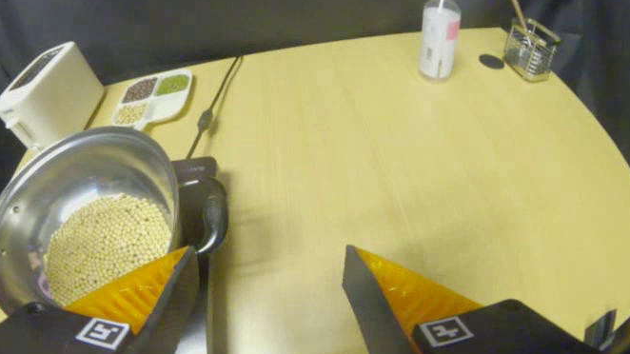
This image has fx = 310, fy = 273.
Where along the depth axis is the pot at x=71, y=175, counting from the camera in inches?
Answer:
11.2 inches
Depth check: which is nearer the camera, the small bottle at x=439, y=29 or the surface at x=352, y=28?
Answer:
the small bottle at x=439, y=29
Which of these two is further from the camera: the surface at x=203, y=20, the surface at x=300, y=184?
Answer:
the surface at x=203, y=20
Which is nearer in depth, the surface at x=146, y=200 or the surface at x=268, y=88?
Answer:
the surface at x=146, y=200
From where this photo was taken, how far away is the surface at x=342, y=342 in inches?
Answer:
10.7 inches
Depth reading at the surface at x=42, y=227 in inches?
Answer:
10.1 inches
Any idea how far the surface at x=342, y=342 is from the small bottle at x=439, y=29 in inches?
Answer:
18.9 inches
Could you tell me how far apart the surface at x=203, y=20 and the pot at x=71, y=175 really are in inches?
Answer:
16.0 inches
